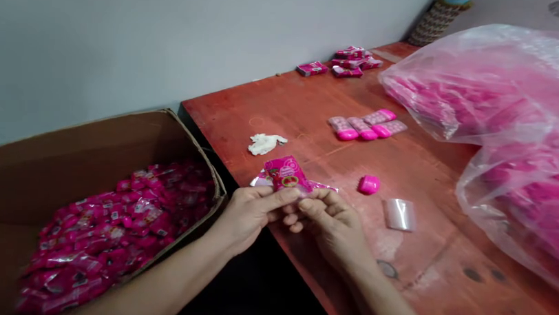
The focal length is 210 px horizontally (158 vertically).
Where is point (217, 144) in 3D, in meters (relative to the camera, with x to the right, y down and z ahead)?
(-0.124, -0.035, 0.413)

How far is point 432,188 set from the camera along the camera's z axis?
1.326 ft

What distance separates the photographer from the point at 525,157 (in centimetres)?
38.3

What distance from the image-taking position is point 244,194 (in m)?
0.287

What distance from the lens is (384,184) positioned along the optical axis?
0.402 meters

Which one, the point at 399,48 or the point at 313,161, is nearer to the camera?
the point at 313,161

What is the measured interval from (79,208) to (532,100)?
3.480 ft

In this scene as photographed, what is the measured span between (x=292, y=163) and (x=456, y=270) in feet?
0.924

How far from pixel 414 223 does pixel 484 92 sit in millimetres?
362

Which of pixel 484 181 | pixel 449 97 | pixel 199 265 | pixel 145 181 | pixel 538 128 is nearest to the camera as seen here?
pixel 199 265

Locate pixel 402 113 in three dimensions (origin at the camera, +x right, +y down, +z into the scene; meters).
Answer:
(0.278, -0.136, 0.495)

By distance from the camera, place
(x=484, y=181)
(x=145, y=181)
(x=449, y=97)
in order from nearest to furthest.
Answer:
(x=484, y=181), (x=449, y=97), (x=145, y=181)

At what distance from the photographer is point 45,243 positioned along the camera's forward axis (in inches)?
23.64

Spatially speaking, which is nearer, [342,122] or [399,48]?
[342,122]

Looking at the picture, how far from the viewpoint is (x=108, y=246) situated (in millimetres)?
607

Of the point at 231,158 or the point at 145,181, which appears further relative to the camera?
the point at 145,181

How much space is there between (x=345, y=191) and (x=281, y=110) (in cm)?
25.3

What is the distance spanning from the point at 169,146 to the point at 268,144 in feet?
1.157

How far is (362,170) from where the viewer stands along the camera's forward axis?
0.410 m

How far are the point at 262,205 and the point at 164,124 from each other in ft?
1.291

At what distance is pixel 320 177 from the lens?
0.393m

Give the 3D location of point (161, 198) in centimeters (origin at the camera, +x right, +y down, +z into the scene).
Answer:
(-33.9, 15.4, 62.7)

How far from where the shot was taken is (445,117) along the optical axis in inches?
17.59
